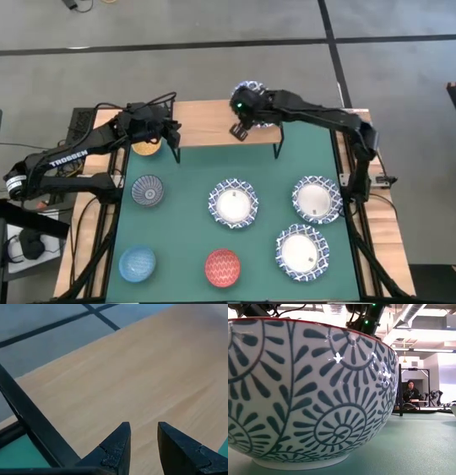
Camera distance of the low rectangular light-wood shelf @ (172, 391)?
229 mm
At what distance from the camera does the spot at pixel (137, 367) appear?
244 mm
Out of the spot at pixel (131, 348) and the spot at pixel (9, 316), which is closer in?
the spot at pixel (131, 348)
How far does the camera sit from the spot at pixel (149, 355)?
260 mm
For this image, is the spot at pixel (169, 392) less than 300 mm away from the camera?
yes
Could you work out the distance between the spot at pixel (133, 369) and the low rectangular light-wood shelf @ (172, 391)?
56 mm
Please tell me the depth of the spot at pixel (166, 363) as seen from the camera.
256 mm
Depth reading at the spot at pixel (133, 369)?
240 mm
